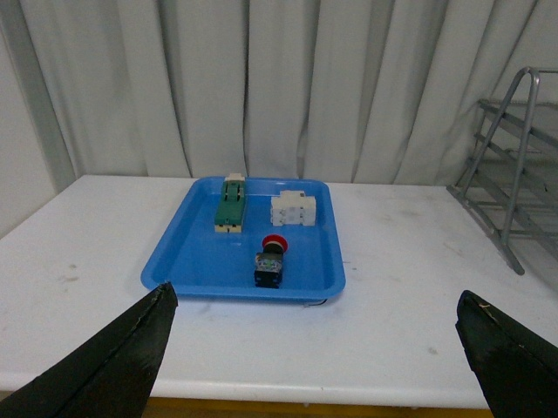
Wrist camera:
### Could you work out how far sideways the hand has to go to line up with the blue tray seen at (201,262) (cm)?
12.2 left

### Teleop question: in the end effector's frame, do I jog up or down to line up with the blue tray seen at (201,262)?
down

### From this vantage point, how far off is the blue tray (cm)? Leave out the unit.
51.4

